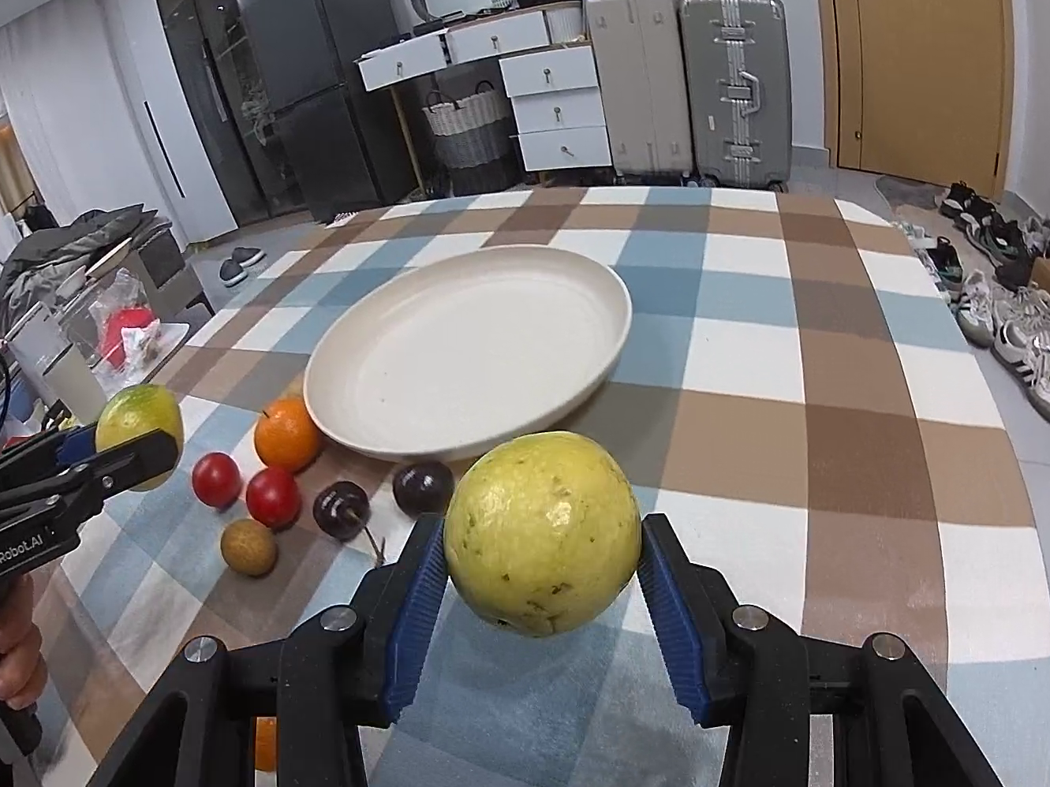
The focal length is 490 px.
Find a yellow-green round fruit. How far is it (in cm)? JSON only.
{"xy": [543, 526], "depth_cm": 9.9}
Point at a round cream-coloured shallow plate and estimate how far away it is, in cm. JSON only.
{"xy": [472, 352], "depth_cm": 34.3}
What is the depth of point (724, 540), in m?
0.21
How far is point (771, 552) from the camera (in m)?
0.20
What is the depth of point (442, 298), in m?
0.40
